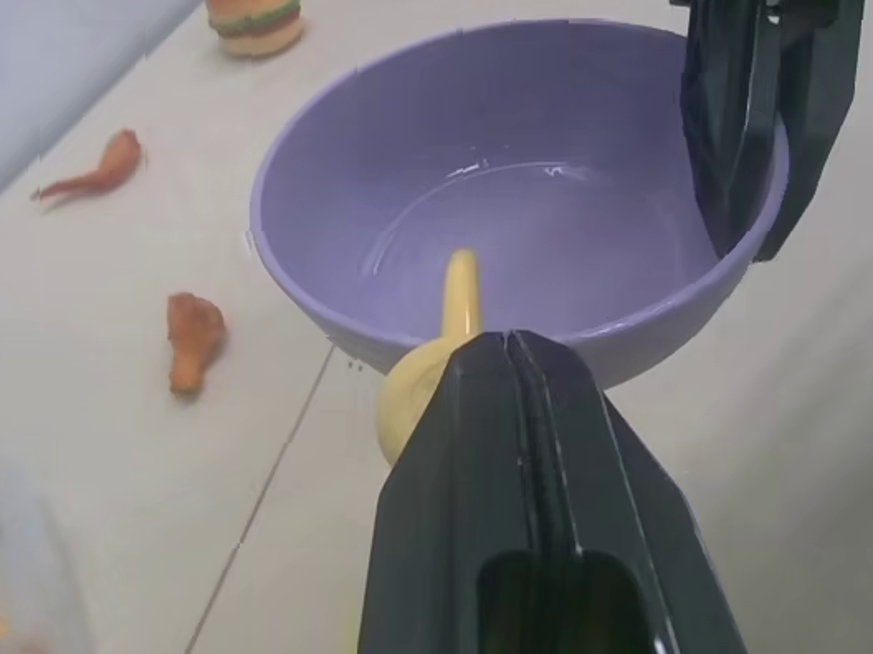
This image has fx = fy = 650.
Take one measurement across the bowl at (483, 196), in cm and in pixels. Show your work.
Actual span ~ 12.3 cm
Edge pixels: (256, 183), (776, 214)
Apparent span = sqrt((776 - 256)**2 + (214 - 183)**2) = 521 px
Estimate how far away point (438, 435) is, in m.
0.068
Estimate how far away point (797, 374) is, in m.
0.299
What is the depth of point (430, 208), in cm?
21.0
